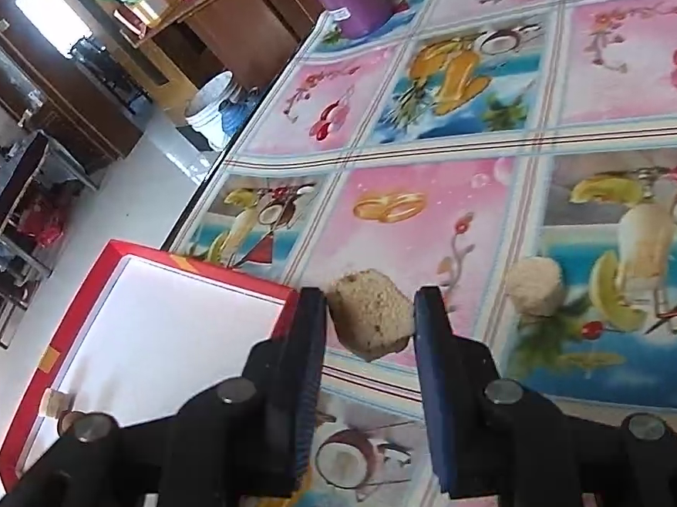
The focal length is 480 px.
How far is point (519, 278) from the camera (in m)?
0.193
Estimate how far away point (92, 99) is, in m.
3.312
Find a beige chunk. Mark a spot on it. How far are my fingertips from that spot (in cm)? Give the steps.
Where the fingertips would meet: at (369, 315), depth ≈ 12.9 cm
Beige chunk: at (372, 314), depth ≈ 12.2 cm
Ahead = object depth − fingertip depth = 12.2 − 12.9 = -0.7 cm
Right of the fingertips ≈ 0.1 cm
Down from the fingertips ≈ -0.2 cm
Total distance = √(ahead² + right² + down²) = √((-0.7)² + 0.1² + (-0.2)²) = 0.7 cm
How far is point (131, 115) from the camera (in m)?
3.707
